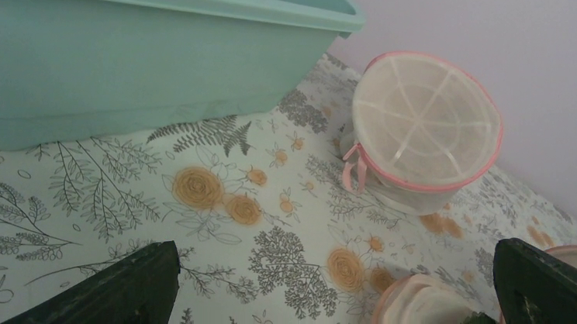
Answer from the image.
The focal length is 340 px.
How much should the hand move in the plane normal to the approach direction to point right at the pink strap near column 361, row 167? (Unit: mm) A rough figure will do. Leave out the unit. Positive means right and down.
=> [29, 96]
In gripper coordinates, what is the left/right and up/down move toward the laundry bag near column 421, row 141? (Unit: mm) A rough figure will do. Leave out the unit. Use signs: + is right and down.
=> [88, 73]
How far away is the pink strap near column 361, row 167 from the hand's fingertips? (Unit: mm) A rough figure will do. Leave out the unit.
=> 240
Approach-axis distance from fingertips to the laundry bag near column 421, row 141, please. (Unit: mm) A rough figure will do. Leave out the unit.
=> 229
